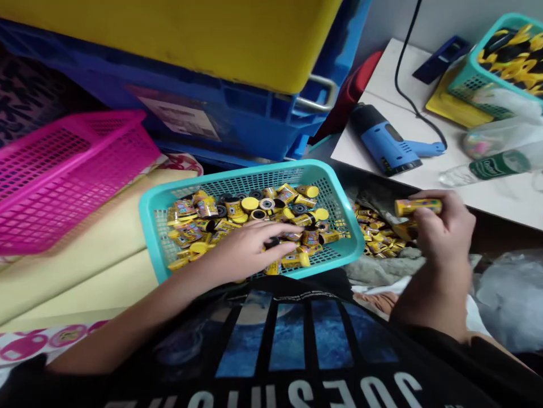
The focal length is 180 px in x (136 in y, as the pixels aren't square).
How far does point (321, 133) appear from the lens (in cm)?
71.1

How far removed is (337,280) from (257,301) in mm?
284

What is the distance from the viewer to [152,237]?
0.962 ft

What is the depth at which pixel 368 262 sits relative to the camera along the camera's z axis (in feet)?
1.67

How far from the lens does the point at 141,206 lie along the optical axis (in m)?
0.30

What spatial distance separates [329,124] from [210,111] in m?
0.60

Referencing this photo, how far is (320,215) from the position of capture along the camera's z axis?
358 mm

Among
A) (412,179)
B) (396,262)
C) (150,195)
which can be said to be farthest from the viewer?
(396,262)

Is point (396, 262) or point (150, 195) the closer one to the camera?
point (150, 195)

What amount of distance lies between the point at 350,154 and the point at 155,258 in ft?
1.62

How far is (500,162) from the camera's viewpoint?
0.34 metres

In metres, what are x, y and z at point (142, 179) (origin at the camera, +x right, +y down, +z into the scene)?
(-0.275, -0.070, 0.387)

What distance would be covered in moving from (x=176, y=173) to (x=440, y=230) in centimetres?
48.5

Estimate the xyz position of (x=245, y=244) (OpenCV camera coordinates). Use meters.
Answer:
(-0.028, 0.059, 0.197)

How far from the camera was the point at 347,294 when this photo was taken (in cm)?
39.9

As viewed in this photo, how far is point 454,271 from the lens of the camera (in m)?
0.21

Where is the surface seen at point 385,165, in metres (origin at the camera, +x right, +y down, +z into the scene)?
(0.260, -0.117, 0.401)

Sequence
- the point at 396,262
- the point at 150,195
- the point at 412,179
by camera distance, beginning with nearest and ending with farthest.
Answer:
the point at 150,195
the point at 412,179
the point at 396,262

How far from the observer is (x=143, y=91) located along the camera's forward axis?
263 mm

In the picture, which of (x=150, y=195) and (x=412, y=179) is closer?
(x=150, y=195)

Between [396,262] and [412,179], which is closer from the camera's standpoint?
[412,179]

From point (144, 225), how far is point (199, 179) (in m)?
0.13

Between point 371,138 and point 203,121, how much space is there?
0.36 metres
